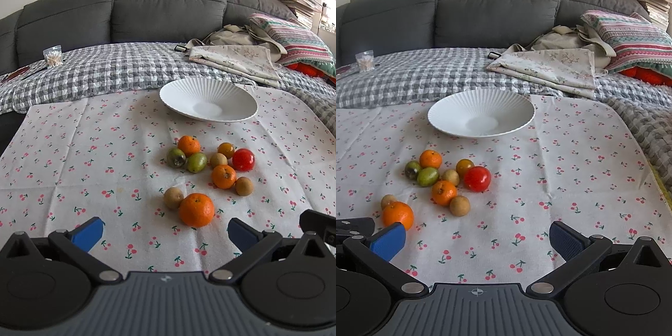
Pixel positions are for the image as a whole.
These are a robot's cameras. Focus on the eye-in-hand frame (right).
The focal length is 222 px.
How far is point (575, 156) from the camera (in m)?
0.364
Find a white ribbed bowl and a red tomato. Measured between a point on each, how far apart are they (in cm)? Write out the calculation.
White ribbed bowl: at (447, 104), depth ≈ 48.0 cm
Red tomato: at (477, 179), depth ≈ 30.7 cm
Offset in the image plane ≈ 17.4 cm
Depth offset = 48.0 - 30.7 = 17.3 cm
Straight-line distance = sqrt(offset in the image plane^2 + depth offset^2) = sqrt(17.4^2 + 17.3^2) = 24.5 cm
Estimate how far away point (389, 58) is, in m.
0.851
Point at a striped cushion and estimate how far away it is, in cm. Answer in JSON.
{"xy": [640, 39], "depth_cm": 48.9}
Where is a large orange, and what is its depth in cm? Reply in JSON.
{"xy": [397, 216], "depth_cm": 25.3}
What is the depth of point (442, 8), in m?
0.866
